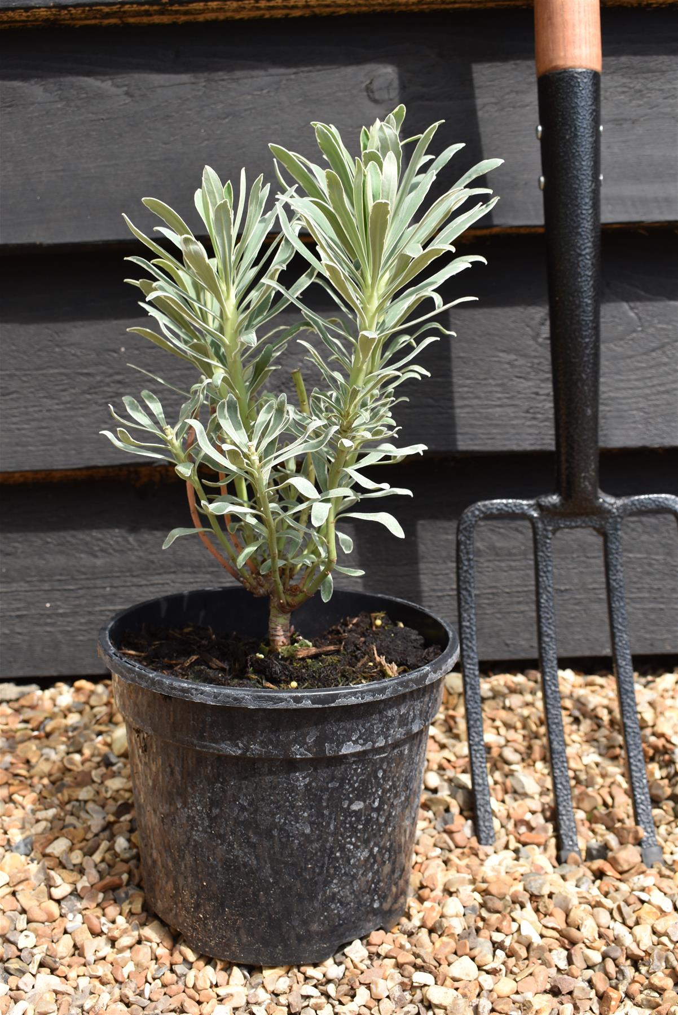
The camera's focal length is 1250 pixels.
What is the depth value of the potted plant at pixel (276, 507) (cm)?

70.5 centimetres

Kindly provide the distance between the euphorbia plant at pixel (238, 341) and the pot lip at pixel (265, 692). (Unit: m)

0.190 metres

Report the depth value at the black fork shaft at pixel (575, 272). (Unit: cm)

79.7 centimetres

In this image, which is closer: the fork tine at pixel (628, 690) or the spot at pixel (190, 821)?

the spot at pixel (190, 821)

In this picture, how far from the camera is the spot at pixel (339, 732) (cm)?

65.8 centimetres

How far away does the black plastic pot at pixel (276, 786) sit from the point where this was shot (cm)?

66.3 centimetres

